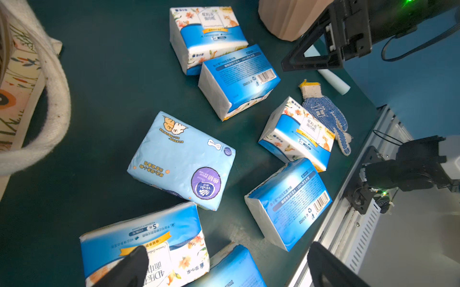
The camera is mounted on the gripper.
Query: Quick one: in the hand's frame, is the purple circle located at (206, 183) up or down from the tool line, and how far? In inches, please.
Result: The gripper should go 2.2 inches down.
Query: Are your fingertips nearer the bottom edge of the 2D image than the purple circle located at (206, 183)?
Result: Yes.
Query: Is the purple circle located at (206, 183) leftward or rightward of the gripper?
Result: Pretty sure it's left.
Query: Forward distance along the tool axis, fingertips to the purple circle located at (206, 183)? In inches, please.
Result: 5.0 inches or so.
